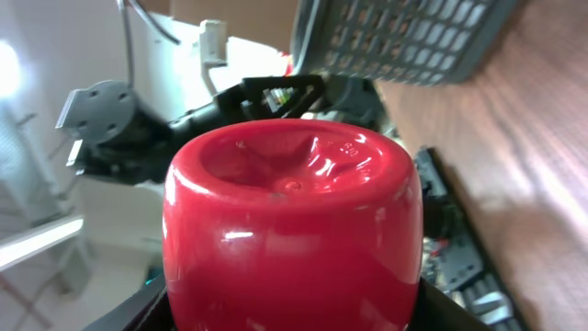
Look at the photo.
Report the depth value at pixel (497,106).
I'd say 41.6 cm.
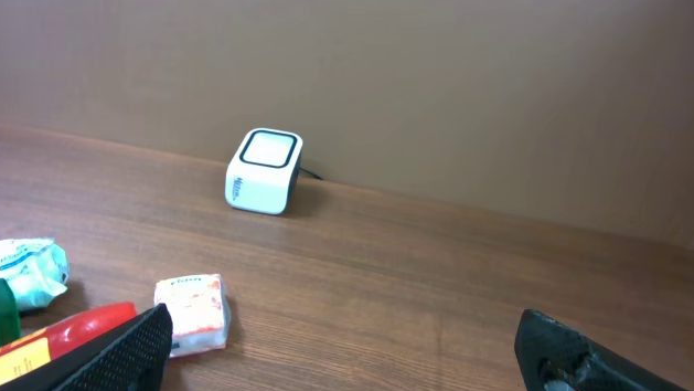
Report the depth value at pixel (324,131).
I'd say 61.4 cm.
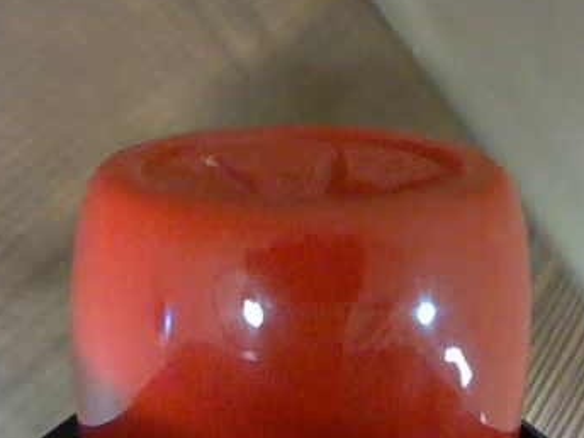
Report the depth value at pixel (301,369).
I'd say 6.3 cm.
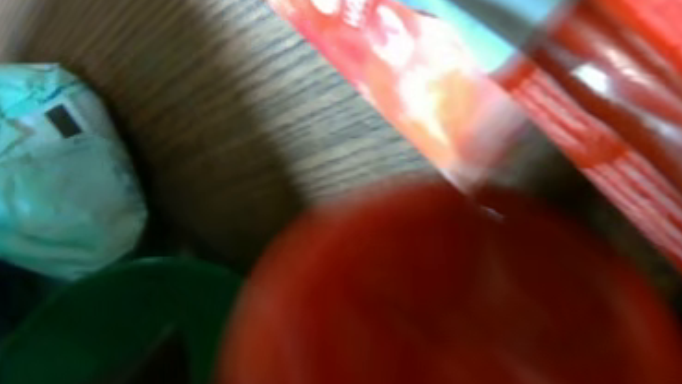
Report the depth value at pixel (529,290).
I'd say 7.7 cm.
